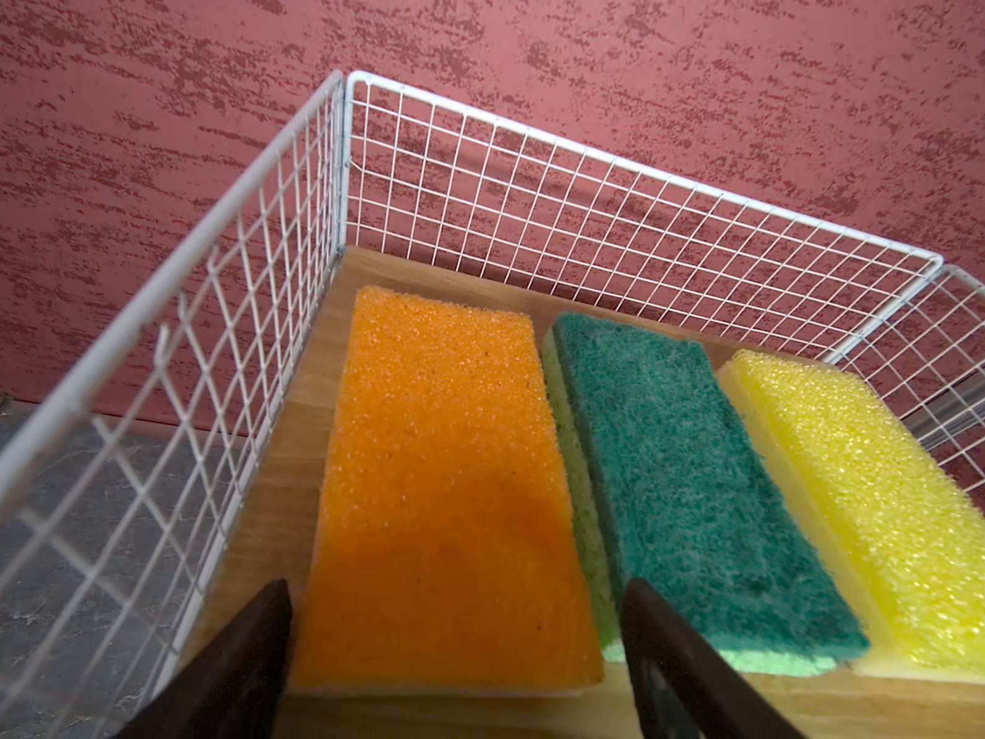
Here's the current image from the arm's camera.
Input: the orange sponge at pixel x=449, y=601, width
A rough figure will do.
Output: 6 cm
